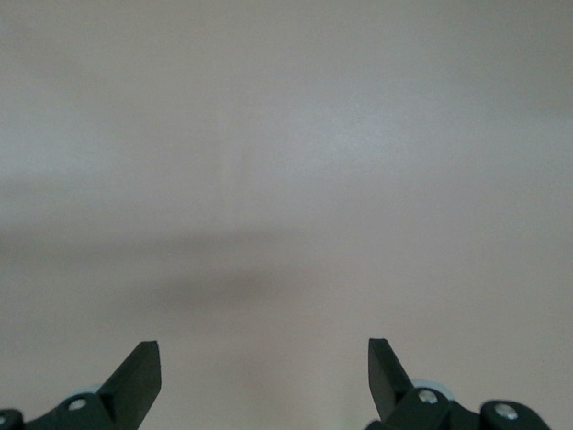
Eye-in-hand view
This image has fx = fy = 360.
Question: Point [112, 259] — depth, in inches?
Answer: 26.1in.

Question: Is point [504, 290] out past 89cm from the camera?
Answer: no

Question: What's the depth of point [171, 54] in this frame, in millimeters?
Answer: 617mm, roughly.

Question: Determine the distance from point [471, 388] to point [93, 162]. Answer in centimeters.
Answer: That's roughly 82.2cm.

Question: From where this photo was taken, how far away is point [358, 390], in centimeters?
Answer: About 67.6cm.

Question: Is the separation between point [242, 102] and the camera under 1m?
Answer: yes

